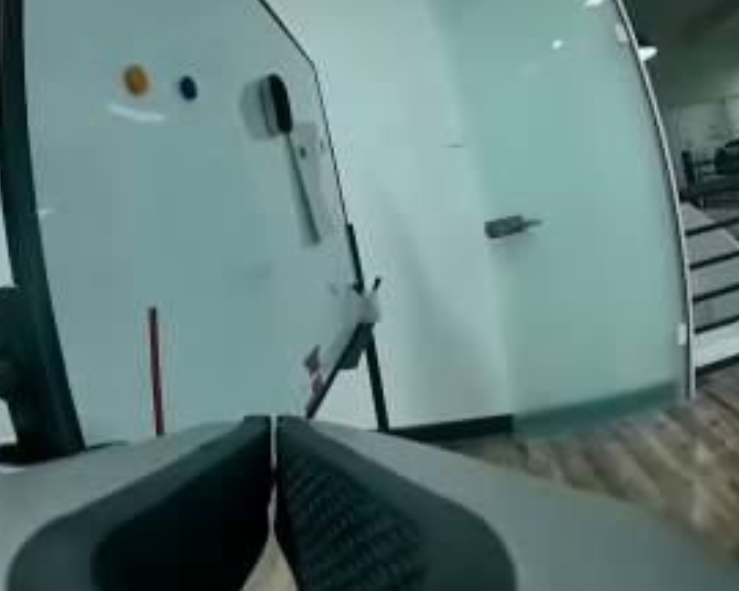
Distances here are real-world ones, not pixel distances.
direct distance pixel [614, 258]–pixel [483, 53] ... 43 in
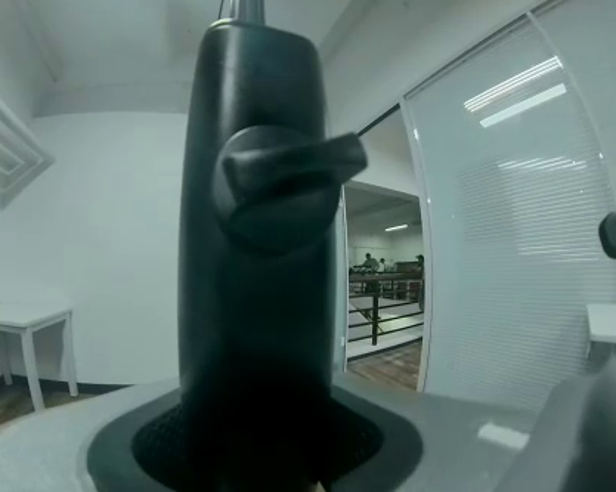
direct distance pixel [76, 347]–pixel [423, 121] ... 127 in
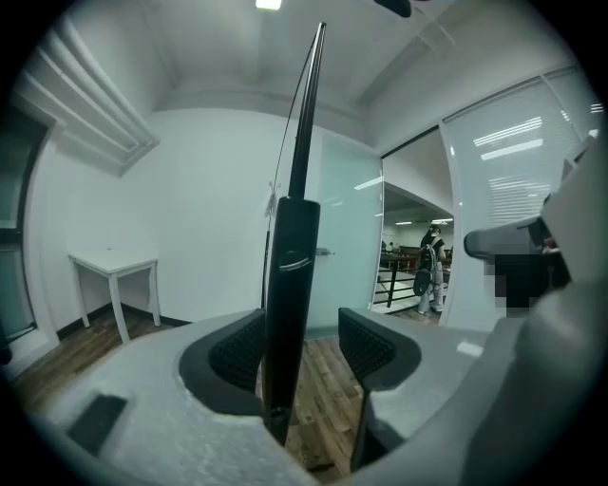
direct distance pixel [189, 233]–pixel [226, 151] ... 36 in
